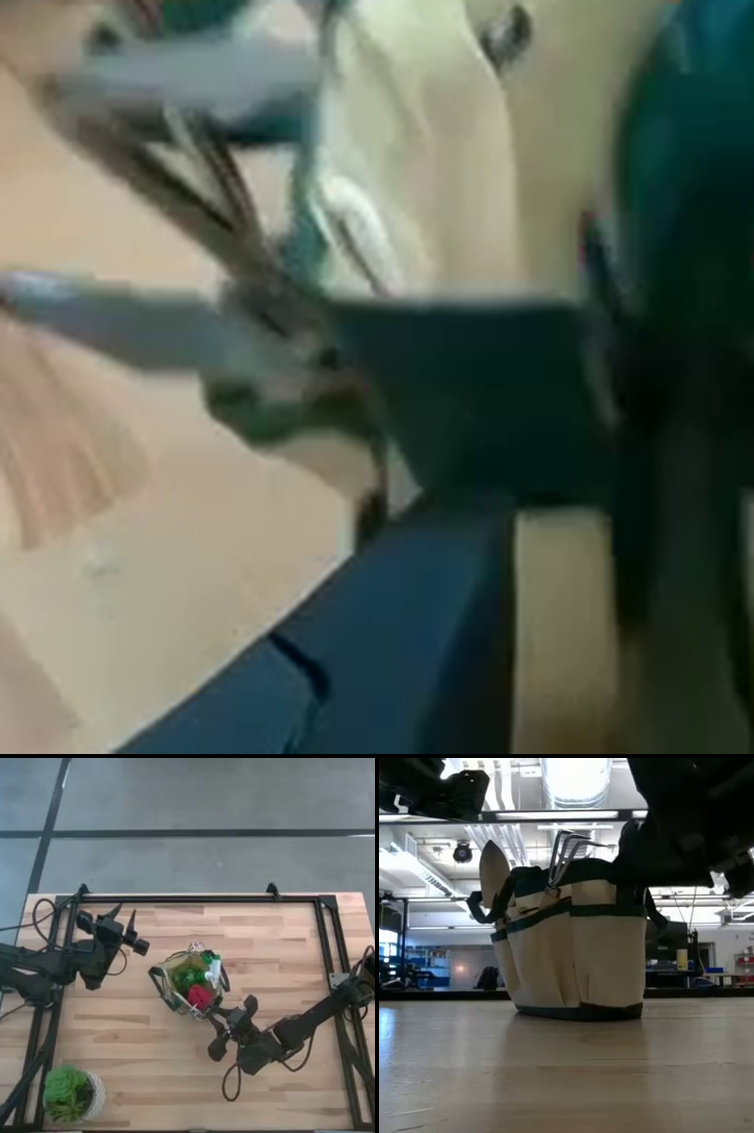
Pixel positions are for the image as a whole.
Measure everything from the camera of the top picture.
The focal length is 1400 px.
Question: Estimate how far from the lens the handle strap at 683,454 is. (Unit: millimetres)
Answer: 82 millimetres.

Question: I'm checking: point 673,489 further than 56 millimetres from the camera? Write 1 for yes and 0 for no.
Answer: 1

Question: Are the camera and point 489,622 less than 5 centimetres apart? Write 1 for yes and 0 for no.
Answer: 0

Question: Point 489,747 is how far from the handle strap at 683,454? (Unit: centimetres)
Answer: 2.1 centimetres.

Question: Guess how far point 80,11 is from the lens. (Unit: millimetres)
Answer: 511 millimetres.

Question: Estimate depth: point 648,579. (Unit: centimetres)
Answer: 9.0 centimetres.

